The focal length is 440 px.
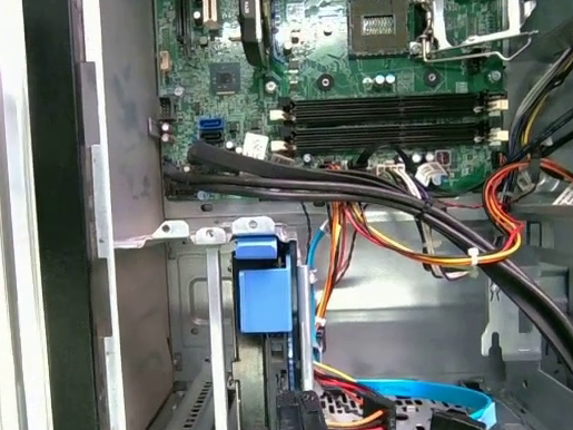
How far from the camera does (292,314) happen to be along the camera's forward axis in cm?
18.9

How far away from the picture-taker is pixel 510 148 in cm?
31.0

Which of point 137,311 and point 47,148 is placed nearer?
point 47,148

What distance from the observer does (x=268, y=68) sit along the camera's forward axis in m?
0.319

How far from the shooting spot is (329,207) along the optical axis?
0.269m

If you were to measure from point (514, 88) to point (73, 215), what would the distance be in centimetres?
30.7

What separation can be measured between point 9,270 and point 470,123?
36.7 centimetres

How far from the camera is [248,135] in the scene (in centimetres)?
25.2

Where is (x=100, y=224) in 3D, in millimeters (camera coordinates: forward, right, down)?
(171, -73, 4)

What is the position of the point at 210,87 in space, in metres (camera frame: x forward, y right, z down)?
(0.319, -0.055, -0.091)

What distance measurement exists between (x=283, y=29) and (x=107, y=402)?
0.867 ft

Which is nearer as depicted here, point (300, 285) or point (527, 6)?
point (300, 285)

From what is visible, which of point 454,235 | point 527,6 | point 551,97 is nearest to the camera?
point 454,235

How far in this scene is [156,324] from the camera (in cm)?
29.8

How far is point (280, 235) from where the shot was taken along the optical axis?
18.5 centimetres

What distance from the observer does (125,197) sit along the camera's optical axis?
0.258 m

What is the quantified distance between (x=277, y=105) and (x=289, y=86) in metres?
0.024
